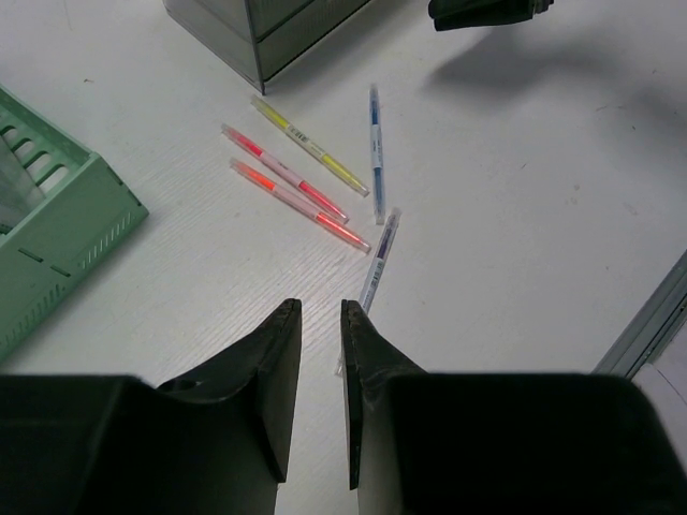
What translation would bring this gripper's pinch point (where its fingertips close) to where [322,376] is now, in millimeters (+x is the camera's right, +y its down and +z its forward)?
(-5, 74, 183)

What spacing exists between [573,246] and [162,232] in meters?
0.367

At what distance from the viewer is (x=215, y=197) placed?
0.384 meters

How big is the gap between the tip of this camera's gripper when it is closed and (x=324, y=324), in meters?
0.200

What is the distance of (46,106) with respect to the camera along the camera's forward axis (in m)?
0.416

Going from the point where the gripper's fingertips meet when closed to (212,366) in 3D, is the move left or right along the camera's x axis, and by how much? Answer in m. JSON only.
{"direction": "left", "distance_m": 0.020}

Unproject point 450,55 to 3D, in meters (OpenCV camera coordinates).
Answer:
(0.123, -0.221, 0.448)

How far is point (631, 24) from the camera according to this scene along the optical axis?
0.470 meters

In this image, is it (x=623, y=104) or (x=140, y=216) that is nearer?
(x=140, y=216)

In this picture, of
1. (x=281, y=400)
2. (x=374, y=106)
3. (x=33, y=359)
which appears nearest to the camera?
(x=281, y=400)

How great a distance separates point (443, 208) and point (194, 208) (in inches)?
8.91

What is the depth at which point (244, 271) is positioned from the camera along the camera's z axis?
1.183 ft

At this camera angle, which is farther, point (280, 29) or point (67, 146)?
point (280, 29)

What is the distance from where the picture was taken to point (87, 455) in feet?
0.103

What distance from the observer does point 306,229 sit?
0.375 meters

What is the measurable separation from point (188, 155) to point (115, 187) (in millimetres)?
92

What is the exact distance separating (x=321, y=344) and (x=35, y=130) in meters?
0.337

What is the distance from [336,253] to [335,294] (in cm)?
3.7

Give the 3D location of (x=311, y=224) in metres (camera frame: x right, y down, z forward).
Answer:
(-0.021, -0.033, 0.377)

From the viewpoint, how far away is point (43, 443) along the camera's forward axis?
3.1cm

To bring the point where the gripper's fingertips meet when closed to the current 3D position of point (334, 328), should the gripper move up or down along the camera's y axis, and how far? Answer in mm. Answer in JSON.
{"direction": "down", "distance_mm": 38}

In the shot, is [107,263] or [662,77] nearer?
[107,263]

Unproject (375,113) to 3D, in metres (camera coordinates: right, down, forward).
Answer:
(0.039, -0.147, 0.415)

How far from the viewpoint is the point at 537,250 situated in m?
0.374

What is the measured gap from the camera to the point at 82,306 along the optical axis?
34.8cm

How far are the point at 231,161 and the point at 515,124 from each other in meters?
0.283

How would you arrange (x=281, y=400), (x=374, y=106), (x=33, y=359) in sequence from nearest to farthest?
(x=281, y=400)
(x=33, y=359)
(x=374, y=106)
